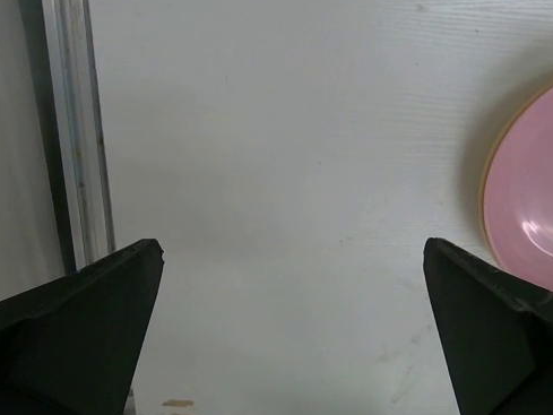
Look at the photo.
<question>Has the point at (542, 53) got more than 0.4 metres of space between it and the camera? Write 1 for yes and 0 for no.</question>
<answer>0</answer>
<question>Based on this photo, what's the distance between the point at (542, 53) and the point at (15, 243)? A rough figure will do.</question>
<answer>about 0.46 metres</answer>
<question>How much distance separates the camera from the point at (409, 277)? A rough figure will do.</question>
<answer>about 0.38 metres</answer>
